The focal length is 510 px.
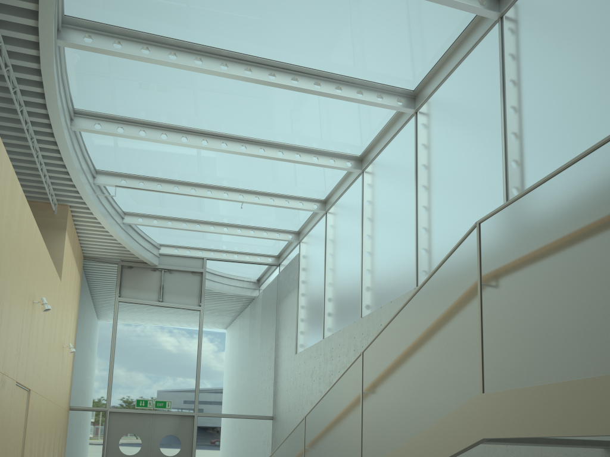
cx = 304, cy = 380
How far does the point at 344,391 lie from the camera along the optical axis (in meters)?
4.62

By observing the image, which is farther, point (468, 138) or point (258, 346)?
point (258, 346)

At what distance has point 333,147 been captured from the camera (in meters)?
8.22

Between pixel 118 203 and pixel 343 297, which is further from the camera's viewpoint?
pixel 118 203

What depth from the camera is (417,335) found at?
349 cm

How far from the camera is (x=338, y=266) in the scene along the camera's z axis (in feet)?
30.7

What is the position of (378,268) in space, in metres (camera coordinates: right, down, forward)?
(1.12, -1.71, 7.73)

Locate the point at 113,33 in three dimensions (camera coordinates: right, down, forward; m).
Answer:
(-2.16, -3.91, 5.71)

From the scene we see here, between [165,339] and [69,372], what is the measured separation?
2.33 m

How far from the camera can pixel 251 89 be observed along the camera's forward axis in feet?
22.1

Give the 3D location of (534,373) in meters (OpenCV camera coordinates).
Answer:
(1.10, -0.03, 2.44)

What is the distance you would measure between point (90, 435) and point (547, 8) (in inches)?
426

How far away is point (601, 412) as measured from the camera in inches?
80.8

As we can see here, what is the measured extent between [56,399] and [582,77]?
8.97 m

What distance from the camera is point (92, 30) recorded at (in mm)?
5619

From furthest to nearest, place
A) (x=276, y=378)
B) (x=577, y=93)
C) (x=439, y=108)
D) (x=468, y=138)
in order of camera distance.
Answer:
1. (x=276, y=378)
2. (x=439, y=108)
3. (x=468, y=138)
4. (x=577, y=93)

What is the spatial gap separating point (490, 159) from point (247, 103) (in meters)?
3.57

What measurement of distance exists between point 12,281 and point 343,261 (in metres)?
5.41

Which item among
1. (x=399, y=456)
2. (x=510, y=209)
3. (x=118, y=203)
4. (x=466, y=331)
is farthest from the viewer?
(x=118, y=203)

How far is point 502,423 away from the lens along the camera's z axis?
8.51 ft

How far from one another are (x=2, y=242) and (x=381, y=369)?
394 centimetres

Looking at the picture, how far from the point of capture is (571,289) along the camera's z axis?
2.26m
